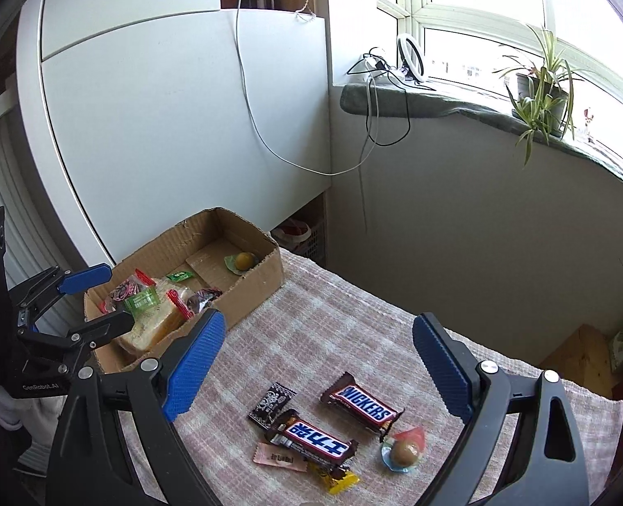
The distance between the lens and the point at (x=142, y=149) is 30 centimetres.
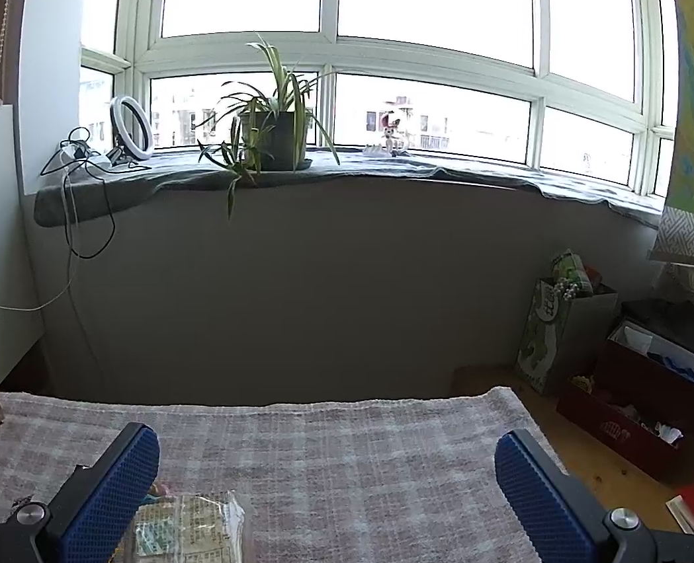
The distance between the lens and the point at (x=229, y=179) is 71 centimetres.
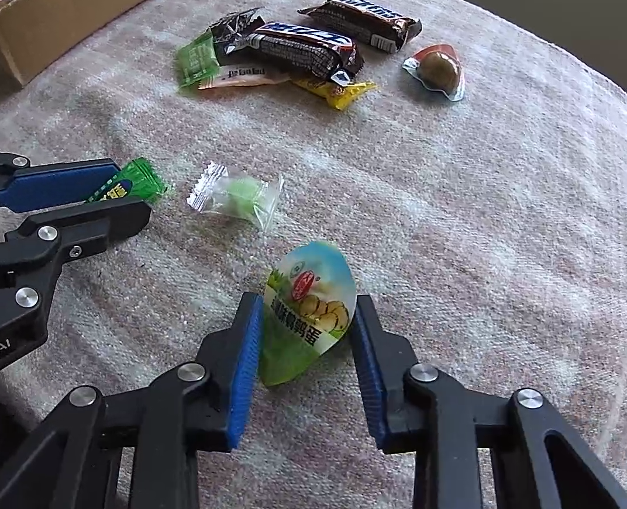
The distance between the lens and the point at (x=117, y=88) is 17 centimetres.
